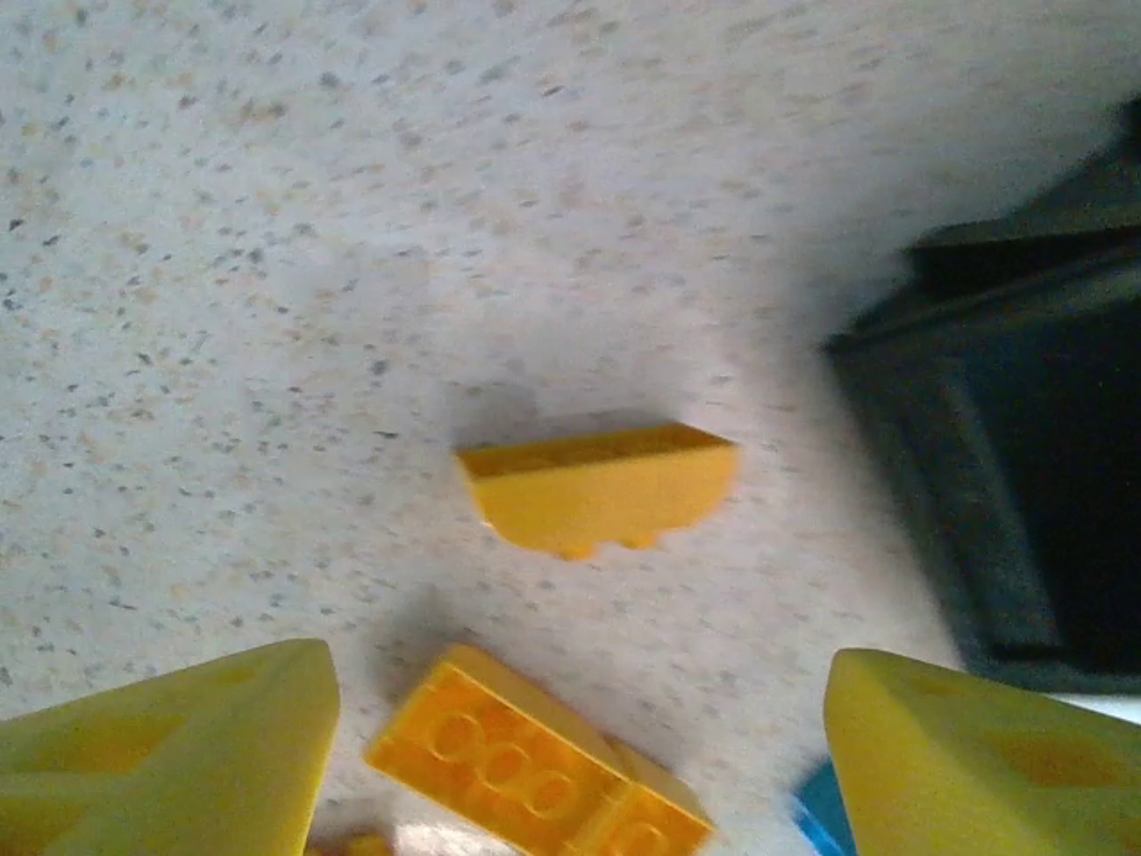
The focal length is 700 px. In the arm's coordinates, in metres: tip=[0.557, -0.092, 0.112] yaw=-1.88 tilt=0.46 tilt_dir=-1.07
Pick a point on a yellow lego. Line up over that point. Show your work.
Yellow lego: pixel (560, 498)
Where the gripper would land: (466, 510)
Error right in the image ≈ 0.016 m
Error up in the image ≈ 0.009 m
Image right, in the arm's axes = (cos(yaw), sin(yaw)) = (cos(-1.88), sin(-1.88)) = (-0.304, -0.953)
Image up, in the arm's axes = (-sin(yaw), cos(yaw)) = (0.953, -0.304)
Move = error right × image right + error up × image up = 0.016 × (-0.304, -0.953) + 0.009 × (0.953, -0.304) = (0.004, -0.018) m
Target = tip + move = (0.557, -0.092) + (0.004, -0.018) = (0.561, -0.110) m
Distance to move = √(0.004² + (-0.018)²) = 0.018 m
Lined up already (within 0.02 m)? 0.018 < 0.02, so yes
